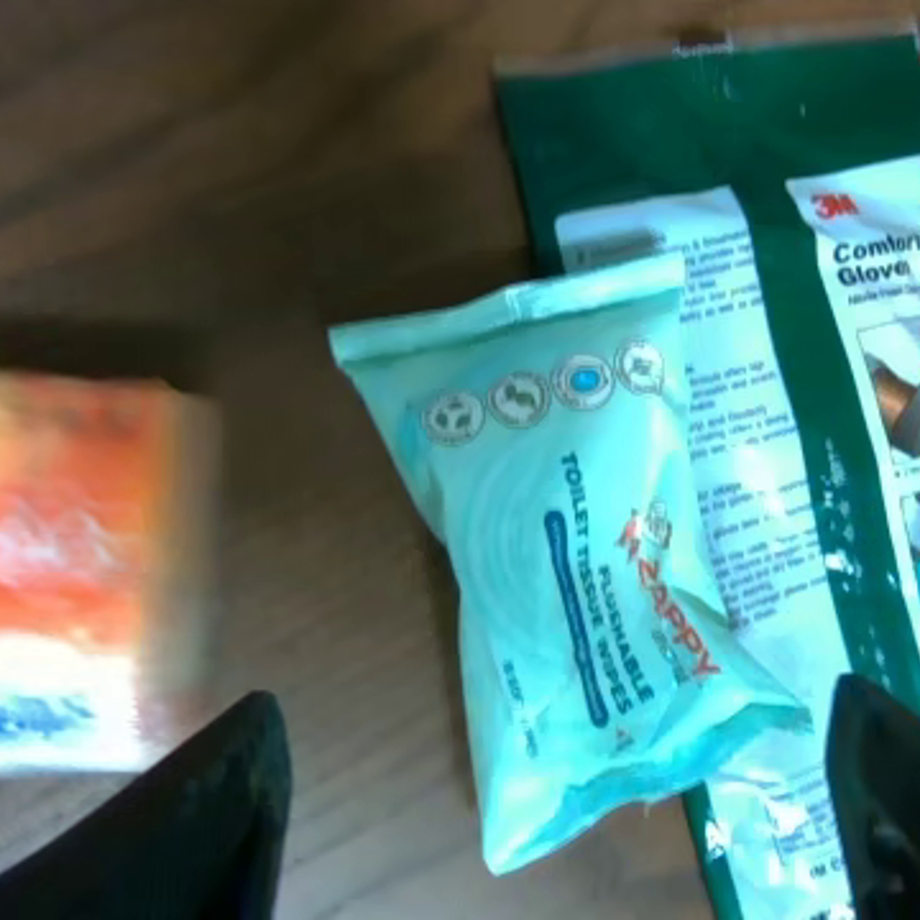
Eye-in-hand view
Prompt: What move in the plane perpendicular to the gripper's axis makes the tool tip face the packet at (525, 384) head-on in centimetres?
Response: 0.5 centimeters left; 0.7 centimeters up.

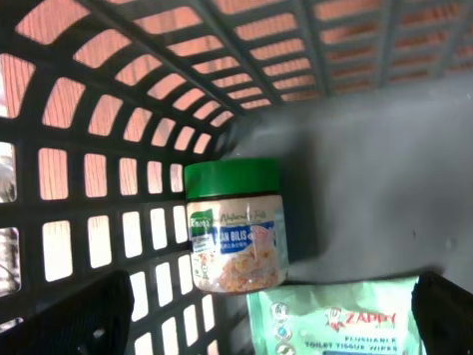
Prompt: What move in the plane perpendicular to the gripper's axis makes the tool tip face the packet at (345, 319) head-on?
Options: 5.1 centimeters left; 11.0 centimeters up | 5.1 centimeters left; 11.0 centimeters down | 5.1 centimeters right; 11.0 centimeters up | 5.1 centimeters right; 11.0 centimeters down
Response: 5.1 centimeters right; 11.0 centimeters down

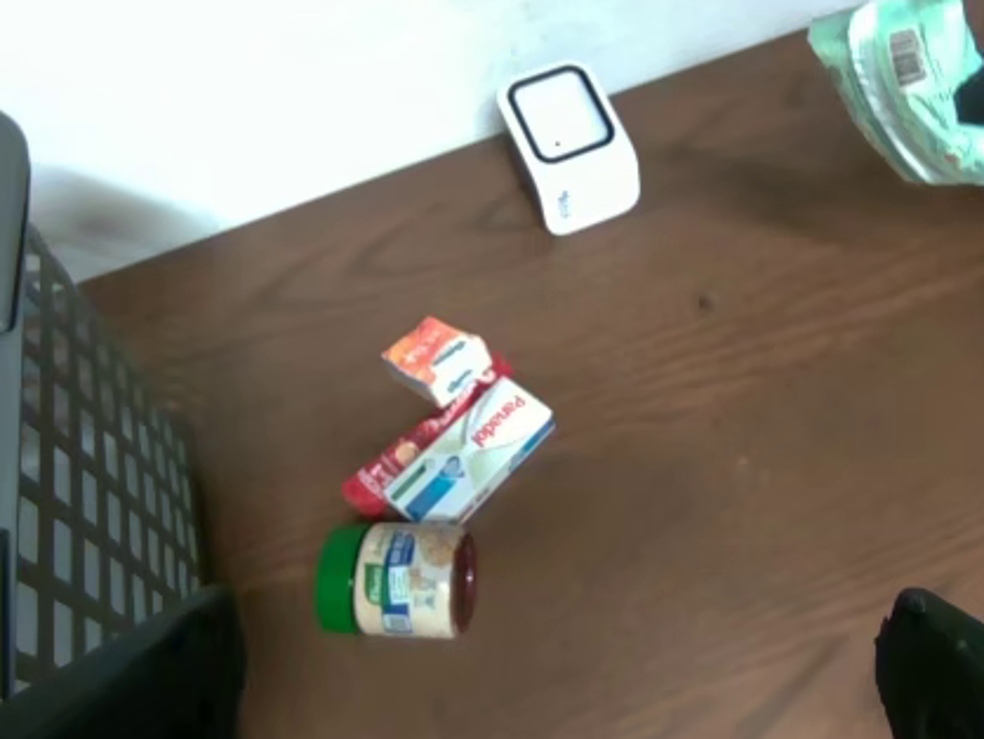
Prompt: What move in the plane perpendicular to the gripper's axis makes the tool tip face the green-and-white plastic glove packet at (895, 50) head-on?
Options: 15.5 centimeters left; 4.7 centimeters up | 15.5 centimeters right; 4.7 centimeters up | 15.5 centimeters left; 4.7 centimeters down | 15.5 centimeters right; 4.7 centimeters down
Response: 15.5 centimeters right; 4.7 centimeters up

